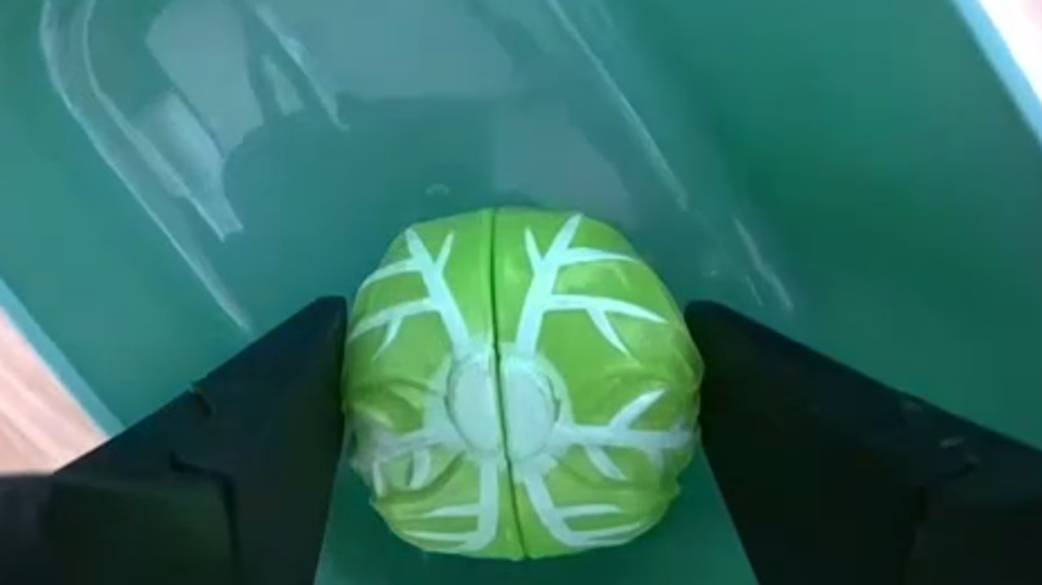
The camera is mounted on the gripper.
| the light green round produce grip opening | 4 cm |
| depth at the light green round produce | 9 cm |
